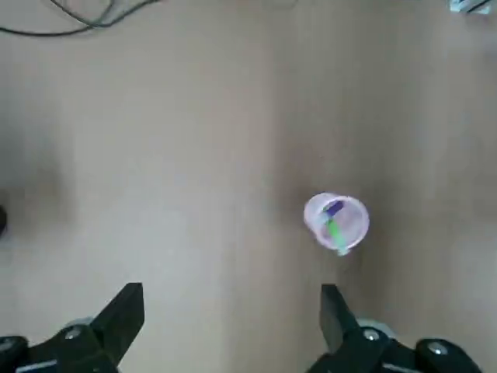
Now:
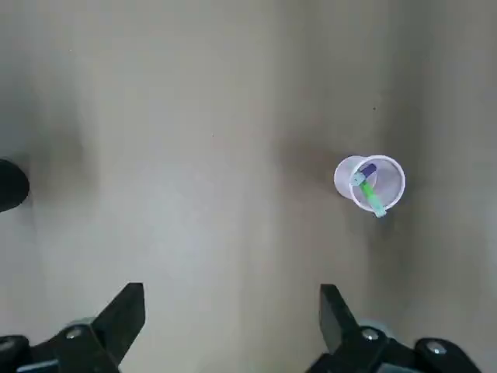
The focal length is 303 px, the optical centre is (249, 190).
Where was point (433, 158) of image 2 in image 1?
[398, 195]
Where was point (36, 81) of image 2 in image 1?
[19, 123]
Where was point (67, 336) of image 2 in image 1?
on the gripper
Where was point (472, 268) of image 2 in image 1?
[440, 300]
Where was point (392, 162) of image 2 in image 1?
[355, 203]
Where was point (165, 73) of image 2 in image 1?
[143, 115]
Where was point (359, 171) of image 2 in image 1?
[325, 210]
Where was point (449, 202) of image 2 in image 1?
[415, 237]
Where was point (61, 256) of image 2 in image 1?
[37, 291]
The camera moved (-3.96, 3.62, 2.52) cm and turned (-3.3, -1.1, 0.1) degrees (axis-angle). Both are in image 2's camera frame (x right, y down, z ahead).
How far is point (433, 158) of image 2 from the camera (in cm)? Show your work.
In image 1: (398, 195)
Lens distortion: small
With the camera's turn undone = (398, 195) rotated by (3.3, 1.1, -0.1) degrees = (405, 177)
Disparity in x = 405 - 433 = -28 px
Pixels from centre = 405 - 249 = 156 px
Depth = (focal length · move right - pixels from centre · move ahead) / disparity = (303 · (-3.96) - 156 · 2.52) / (-28) = (-1199.88 - 393.12) / (-28) = -1593 / (-28) = 56.9 cm
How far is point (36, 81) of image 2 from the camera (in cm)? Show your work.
In image 1: (19, 123)
Lens distortion: small
With the camera's turn undone = (19, 123) rotated by (3.3, 1.1, -0.1) degrees = (25, 106)
Disparity in y = 106 - 81 = 25 px
Pixels from centre = 106 - 190 = -84 px
Depth = (focal length · move down - pixels from centre · move ahead) / disparity = (303 · 3.62 - (-84) · 2.52) / 25 = (1096.86 - (-211.68)) / 25 = 1308.54 / 25 = 52.3 cm
